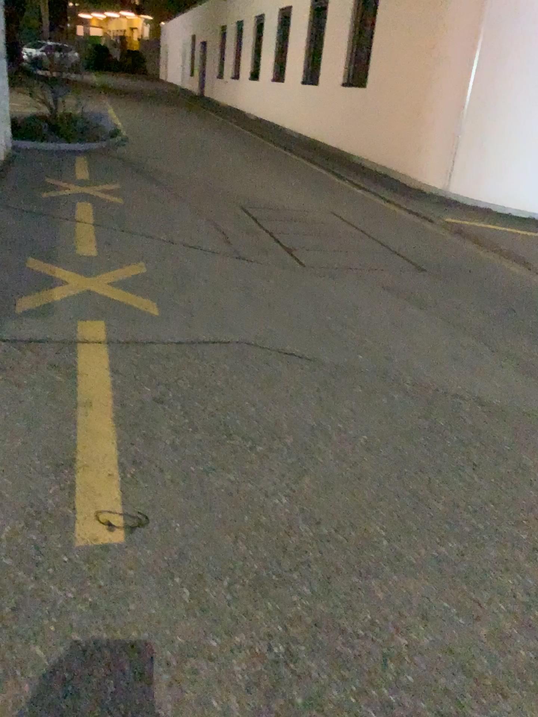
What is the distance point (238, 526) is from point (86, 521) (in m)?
0.50

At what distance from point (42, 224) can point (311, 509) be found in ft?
12.5

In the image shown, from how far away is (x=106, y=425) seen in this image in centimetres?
247

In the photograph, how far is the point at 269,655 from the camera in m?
1.60

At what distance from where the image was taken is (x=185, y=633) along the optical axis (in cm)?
162

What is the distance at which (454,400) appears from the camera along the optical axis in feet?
10.3

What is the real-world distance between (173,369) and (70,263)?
168 centimetres

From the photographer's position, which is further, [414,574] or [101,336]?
[101,336]

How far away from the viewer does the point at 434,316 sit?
4293mm

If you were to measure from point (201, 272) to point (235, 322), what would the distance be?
35.7 inches

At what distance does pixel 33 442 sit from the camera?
2.30 meters

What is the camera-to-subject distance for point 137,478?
2195 mm

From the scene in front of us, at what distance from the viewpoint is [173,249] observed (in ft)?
15.8

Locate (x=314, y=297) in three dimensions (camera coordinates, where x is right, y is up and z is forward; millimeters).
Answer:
(330, 386, 4285)

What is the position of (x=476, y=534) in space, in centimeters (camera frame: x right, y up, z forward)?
(76, -67, 217)

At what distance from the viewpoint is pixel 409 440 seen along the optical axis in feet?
8.93

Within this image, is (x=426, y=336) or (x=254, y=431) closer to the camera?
(x=254, y=431)

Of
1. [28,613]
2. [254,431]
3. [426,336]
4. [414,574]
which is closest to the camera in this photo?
[28,613]

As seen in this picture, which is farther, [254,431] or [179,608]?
[254,431]

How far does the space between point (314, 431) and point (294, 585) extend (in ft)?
3.02

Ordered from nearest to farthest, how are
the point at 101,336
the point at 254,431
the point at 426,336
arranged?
the point at 254,431 → the point at 101,336 → the point at 426,336

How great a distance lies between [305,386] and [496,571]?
1.31m

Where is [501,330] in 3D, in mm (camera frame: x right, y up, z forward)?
(1660, 143, 4238)
